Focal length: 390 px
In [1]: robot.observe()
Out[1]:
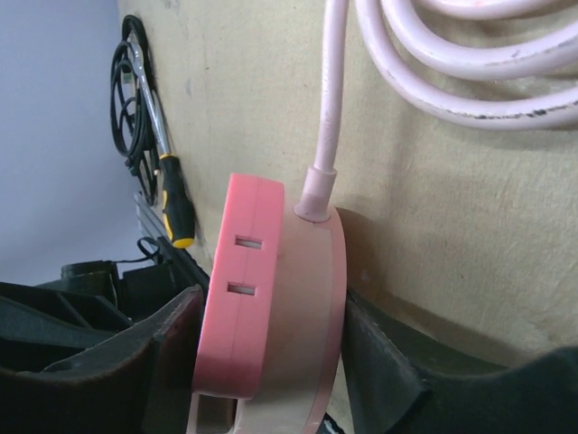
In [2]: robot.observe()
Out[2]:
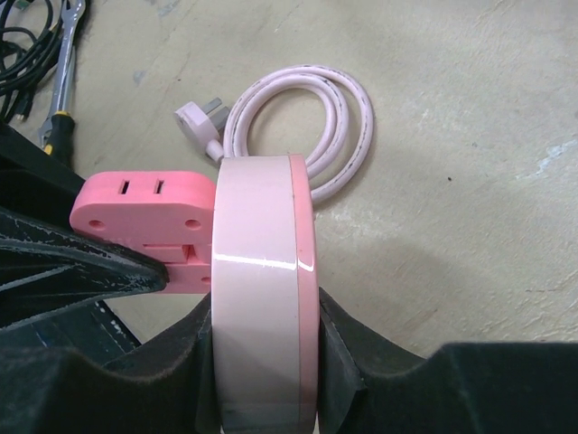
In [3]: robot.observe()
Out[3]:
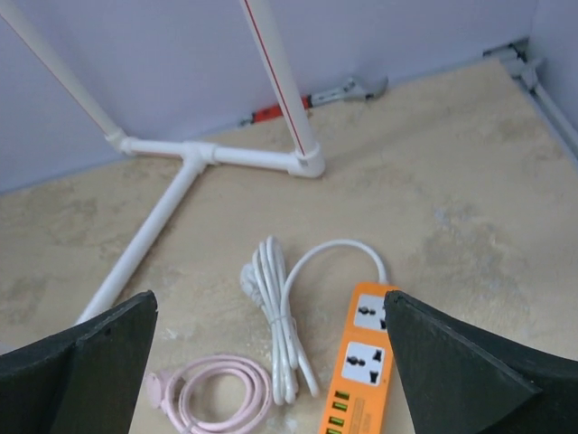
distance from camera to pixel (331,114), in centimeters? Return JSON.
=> {"answer_cm": 61.1}
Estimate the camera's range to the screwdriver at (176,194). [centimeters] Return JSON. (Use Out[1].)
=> {"answer_cm": 38.7}
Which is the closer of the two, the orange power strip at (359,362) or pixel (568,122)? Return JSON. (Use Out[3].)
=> {"answer": "orange power strip at (359,362)"}
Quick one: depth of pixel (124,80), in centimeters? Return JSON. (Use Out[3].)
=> {"answer_cm": 61.7}
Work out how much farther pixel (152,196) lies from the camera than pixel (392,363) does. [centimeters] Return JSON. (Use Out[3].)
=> {"answer_cm": 25.8}
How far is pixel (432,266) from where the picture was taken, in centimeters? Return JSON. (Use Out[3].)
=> {"answer_cm": 42.3}
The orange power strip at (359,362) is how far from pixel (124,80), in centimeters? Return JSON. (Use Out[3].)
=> {"answer_cm": 54.6}
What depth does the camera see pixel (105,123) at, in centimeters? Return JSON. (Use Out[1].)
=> {"answer_cm": 64.2}
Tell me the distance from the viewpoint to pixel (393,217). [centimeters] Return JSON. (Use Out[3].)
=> {"answer_cm": 47.2}
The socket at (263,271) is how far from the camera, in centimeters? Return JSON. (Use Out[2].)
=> {"answer_cm": 10.0}
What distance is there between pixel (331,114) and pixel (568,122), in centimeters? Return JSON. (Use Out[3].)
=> {"answer_cm": 31.0}
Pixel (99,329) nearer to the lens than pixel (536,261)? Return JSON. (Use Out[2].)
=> {"answer": false}
